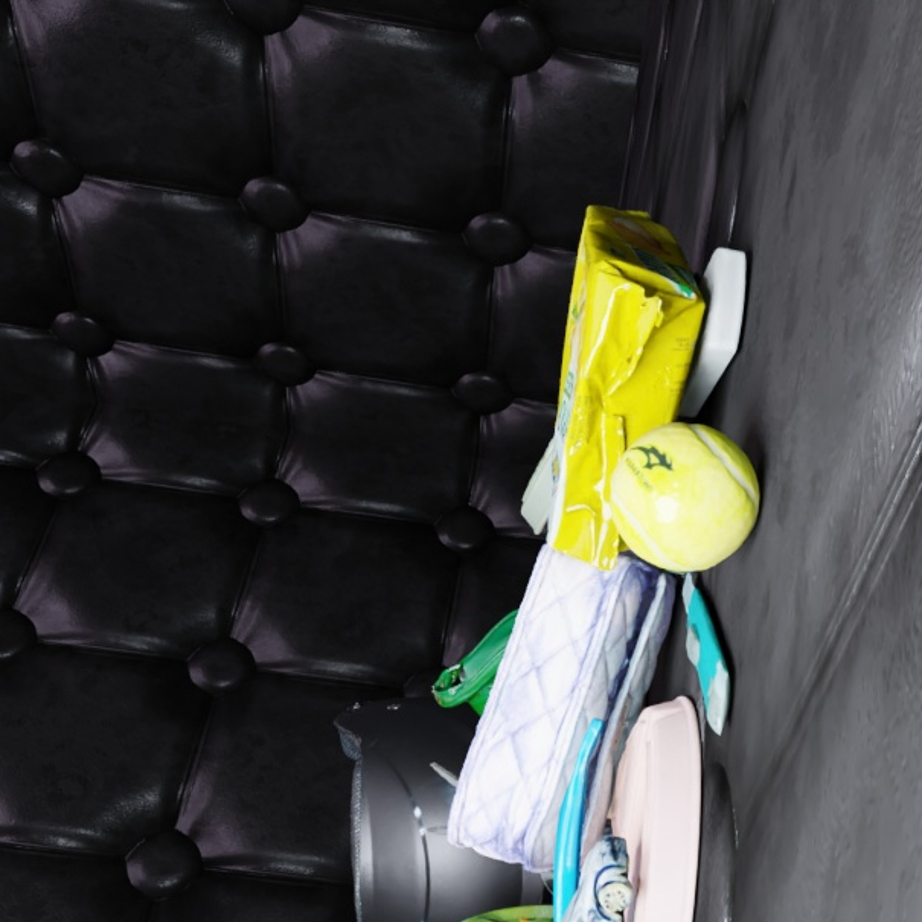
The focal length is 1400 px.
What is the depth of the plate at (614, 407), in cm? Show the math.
Edges: (650, 249), (579, 561)
Physical size across the line of sight: about 24.2 cm
Size in the image = sqrt((650 - 579)^2 + (561 - 249)^2) = 320 px
Depth = focal length * physical size / size in the image = 1400 * 24.2 / 320 = 105.9 cm
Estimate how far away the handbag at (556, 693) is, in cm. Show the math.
Edges: (630, 556), (522, 869)
Physical size across the line of sight: about 19.6 cm
Size in the image = sqrt((630 - 522)^2 + (869 - 556)^2) = 331 px
Depth = focal length * physical size / size in the image = 1400 * 19.6 / 331 = 82.9 cm
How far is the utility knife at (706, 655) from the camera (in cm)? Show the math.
Edges: (683, 582), (725, 725)
Physical size across the line of sight: about 7.4 cm
Size in the image = sqrt((725 - 683)^2 + (725 - 582)^2) = 149 px
Depth = focal length * physical size / size in the image = 1400 * 7.4 / 149 = 69.5 cm
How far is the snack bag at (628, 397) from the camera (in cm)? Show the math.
Edges: (649, 215), (598, 568)
Physical size across the line of sight: about 20.6 cm
Size in the image = sqrt((649 - 598)^2 + (568 - 215)^2) = 357 px
Depth = focal length * physical size / size in the image = 1400 * 20.6 / 357 = 80.8 cm
